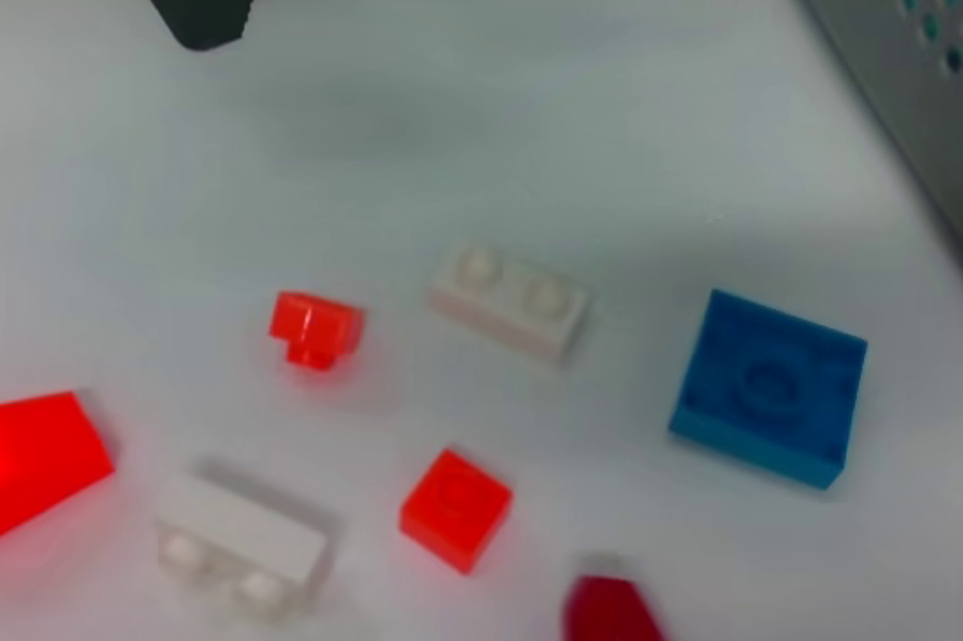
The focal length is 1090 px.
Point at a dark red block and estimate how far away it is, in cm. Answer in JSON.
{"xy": [608, 613], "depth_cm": 18.9}
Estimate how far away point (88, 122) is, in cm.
26.6
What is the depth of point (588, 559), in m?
0.20
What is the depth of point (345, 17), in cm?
29.1
